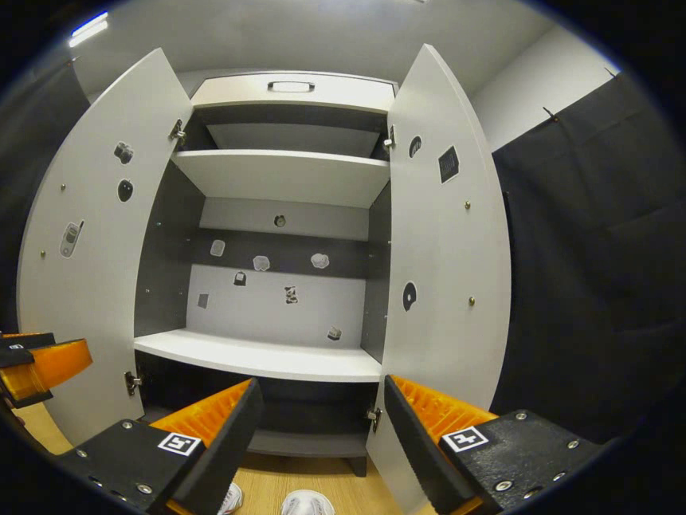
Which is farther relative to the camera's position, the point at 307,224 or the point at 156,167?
the point at 307,224

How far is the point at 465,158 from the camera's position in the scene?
21.5 centimetres

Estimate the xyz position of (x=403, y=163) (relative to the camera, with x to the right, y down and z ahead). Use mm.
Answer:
(104, -176, 392)

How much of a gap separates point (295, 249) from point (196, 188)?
34.0 centimetres

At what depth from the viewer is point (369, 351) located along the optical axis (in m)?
0.550

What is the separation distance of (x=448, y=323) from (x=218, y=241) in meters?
0.624

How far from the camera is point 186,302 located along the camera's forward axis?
0.598m

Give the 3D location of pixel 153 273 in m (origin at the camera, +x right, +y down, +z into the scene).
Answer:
(-0.395, 0.038, 0.425)

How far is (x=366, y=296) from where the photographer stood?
2.144ft

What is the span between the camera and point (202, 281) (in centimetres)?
62.1

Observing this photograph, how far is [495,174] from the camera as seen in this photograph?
0.600 feet

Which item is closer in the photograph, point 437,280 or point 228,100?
point 437,280

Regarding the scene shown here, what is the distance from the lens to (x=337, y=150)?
0.665 metres

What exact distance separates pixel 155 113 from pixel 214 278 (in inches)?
19.58

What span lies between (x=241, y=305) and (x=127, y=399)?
0.409 m

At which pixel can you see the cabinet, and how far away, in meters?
(286, 94), 0.460 meters

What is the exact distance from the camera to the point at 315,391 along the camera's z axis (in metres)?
0.602

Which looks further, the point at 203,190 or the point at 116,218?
the point at 203,190
